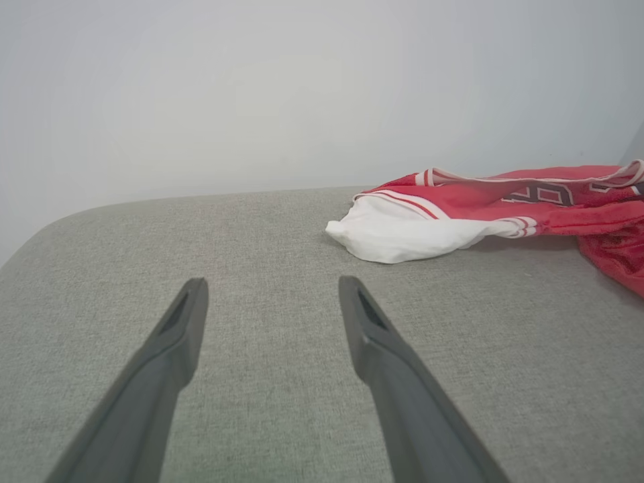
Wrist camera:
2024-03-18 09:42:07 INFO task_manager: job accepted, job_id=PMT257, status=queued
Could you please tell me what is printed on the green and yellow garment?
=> The garment is actually red and white.
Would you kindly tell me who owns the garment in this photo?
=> Sorry, the photo can't show that.
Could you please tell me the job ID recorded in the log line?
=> The job ID recorded in the log line is PMT257.
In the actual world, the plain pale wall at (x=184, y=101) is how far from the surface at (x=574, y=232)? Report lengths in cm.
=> Around 47.1 centimetres, point to point.
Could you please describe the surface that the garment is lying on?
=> It is lying on a flat grey surface that looks covered in fabric.
